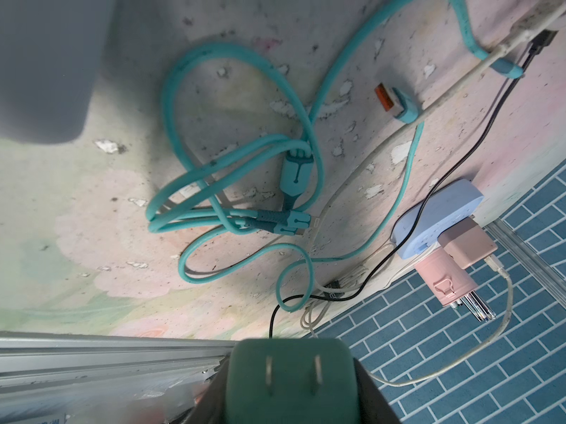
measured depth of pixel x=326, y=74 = 9.8 cm
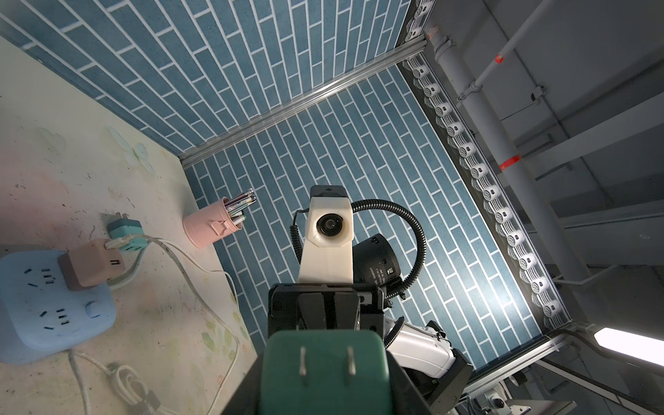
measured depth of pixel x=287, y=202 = 78.7 cm
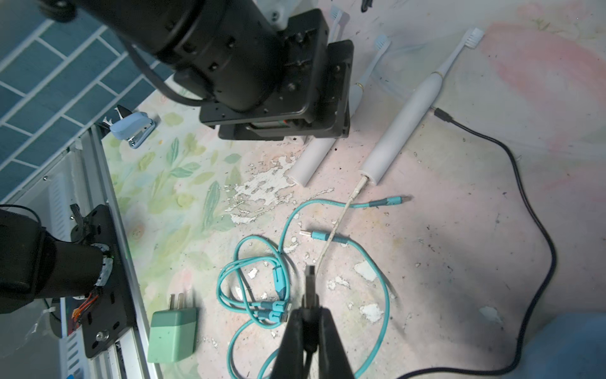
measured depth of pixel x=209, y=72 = 11.0 cm
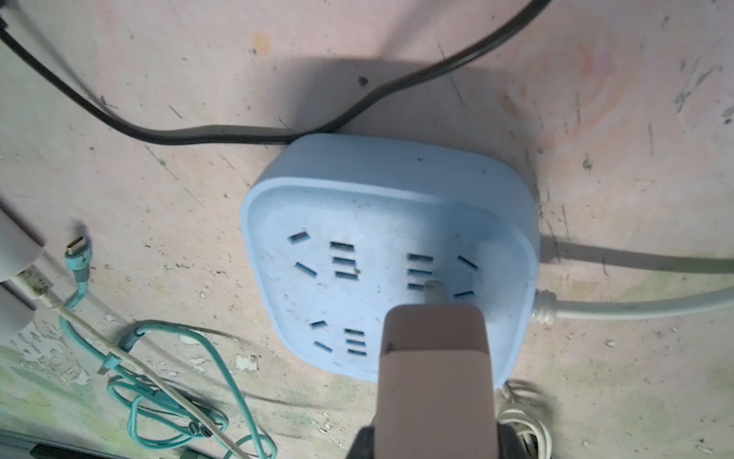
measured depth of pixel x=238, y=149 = 15.6 cm
